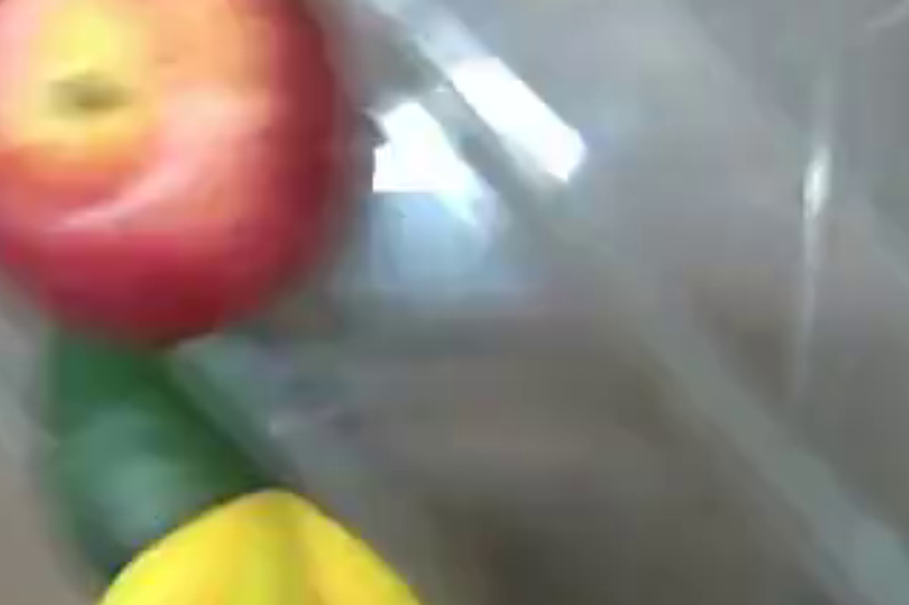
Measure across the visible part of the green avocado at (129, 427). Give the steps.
True size ≈ 4.4 cm
Endpoints: (42, 476), (193, 392)
Apparent size = √((193 - 42)² + (476 - 392)²) = 173 px
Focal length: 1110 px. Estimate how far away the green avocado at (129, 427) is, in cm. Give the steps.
Depth = focal length × true size / apparent size = 1110 × 4.4 / 173 = 28.2 cm
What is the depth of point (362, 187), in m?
0.33
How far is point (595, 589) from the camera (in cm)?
33.6
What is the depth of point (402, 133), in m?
0.32
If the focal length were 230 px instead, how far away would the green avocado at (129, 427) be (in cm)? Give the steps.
Depth = focal length × true size / apparent size = 230 × 4.4 / 173 = 5.8 cm
